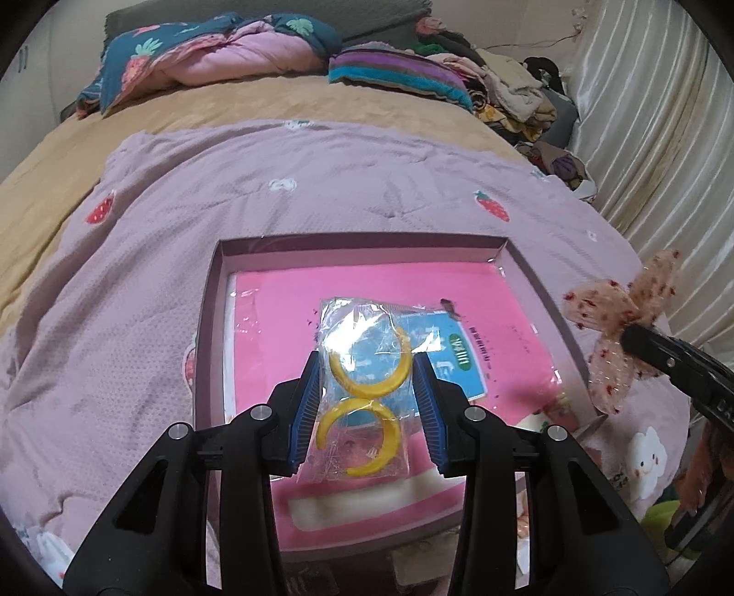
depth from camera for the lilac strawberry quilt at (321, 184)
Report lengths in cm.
33.4 centimeters
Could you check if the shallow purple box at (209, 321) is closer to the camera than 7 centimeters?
No
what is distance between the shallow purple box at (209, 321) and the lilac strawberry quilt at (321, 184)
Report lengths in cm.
22.9 centimeters
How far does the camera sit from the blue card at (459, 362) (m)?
0.219 meters
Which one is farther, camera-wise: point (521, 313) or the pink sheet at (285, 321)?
Point (521, 313)
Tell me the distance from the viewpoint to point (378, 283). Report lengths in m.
0.258 meters
